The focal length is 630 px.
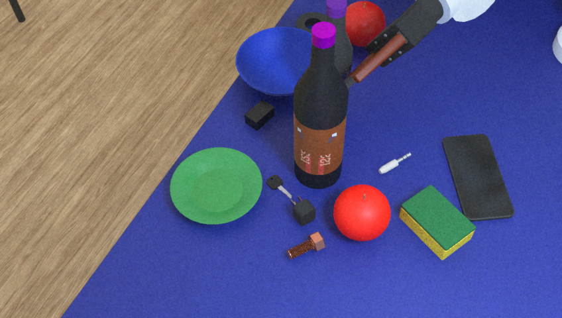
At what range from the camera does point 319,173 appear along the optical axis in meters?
0.961

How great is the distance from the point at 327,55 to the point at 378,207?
0.773 feet

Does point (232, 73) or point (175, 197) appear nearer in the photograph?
point (175, 197)

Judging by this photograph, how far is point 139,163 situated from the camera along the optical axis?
1.995 m

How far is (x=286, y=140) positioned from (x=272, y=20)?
1.402 metres

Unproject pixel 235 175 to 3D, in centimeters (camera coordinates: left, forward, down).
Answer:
(7.3, 101.2, 2.6)

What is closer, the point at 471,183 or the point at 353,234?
the point at 353,234

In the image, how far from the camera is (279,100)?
43.64 inches

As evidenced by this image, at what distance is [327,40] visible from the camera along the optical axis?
77.0 cm

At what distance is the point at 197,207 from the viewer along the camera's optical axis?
97.7 centimetres

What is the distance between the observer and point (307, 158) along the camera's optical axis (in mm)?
938

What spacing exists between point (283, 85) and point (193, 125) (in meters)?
1.002

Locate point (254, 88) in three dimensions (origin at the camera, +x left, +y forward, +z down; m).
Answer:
(0.045, 1.079, -0.121)

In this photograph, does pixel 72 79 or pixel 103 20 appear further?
pixel 103 20

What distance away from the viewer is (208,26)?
2.357m

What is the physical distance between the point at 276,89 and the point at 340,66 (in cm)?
17.5

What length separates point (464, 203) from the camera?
0.967 meters

